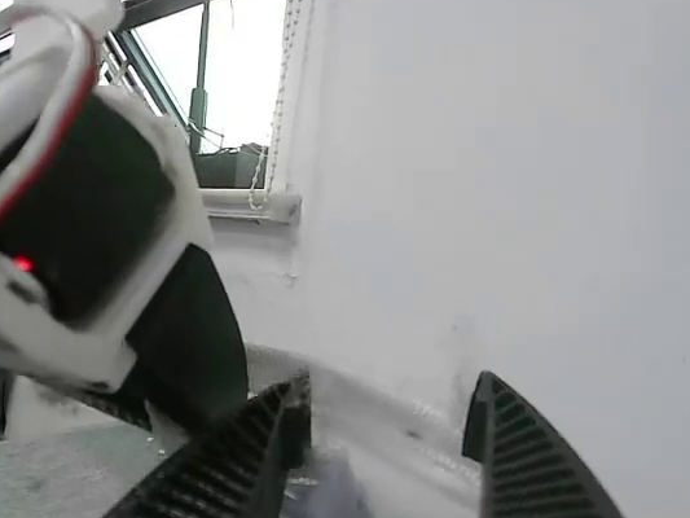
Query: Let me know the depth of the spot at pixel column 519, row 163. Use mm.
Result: Approx. 446 mm
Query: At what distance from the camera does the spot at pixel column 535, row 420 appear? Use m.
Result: Approx. 0.110 m
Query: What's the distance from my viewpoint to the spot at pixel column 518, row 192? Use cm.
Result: Approx. 44.7 cm
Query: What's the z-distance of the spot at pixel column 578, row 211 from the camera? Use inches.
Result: Approx. 16.4 in
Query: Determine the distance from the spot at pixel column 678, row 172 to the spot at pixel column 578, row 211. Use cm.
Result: Approx. 6.8 cm
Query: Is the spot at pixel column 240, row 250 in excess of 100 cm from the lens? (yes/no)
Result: No
